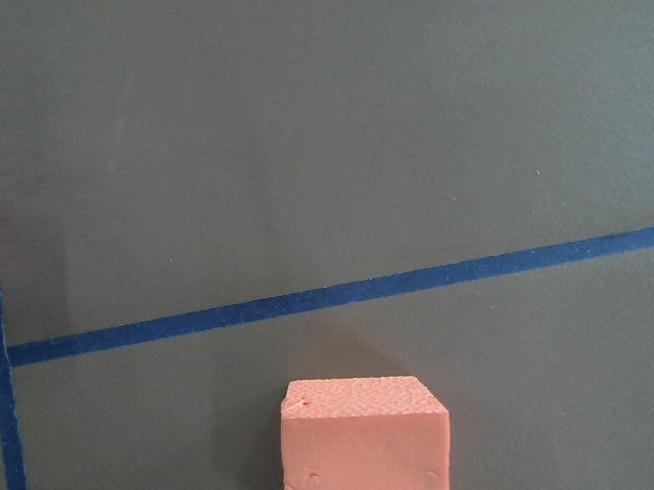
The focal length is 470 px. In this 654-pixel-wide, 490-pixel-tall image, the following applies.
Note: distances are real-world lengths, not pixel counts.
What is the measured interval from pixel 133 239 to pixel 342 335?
11.0 cm

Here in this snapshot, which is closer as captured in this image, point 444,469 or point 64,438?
point 444,469

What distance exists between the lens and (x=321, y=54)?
23.3cm

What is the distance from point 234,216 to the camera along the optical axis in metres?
0.227

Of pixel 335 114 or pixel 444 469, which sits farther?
pixel 335 114

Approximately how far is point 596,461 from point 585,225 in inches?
4.42

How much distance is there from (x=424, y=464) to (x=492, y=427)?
0.243 feet

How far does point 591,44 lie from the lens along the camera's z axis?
0.236 meters

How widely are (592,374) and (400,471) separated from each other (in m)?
0.119

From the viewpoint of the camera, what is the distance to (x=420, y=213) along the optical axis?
229 millimetres

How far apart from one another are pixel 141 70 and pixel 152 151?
0.041 meters

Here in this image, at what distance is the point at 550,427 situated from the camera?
22.3 cm

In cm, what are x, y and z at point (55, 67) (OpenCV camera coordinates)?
(-13.3, -8.8, 23.1)

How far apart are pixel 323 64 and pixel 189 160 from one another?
0.264ft

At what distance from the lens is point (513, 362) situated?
225 mm

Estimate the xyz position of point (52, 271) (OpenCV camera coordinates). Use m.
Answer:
(-0.130, 0.011, 0.225)

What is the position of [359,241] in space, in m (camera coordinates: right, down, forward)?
(0.015, -0.003, 0.227)

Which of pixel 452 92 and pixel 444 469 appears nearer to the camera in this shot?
pixel 444 469

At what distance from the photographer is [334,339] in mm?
224

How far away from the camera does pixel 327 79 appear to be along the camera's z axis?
232 millimetres

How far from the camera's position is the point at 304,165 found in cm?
22.9
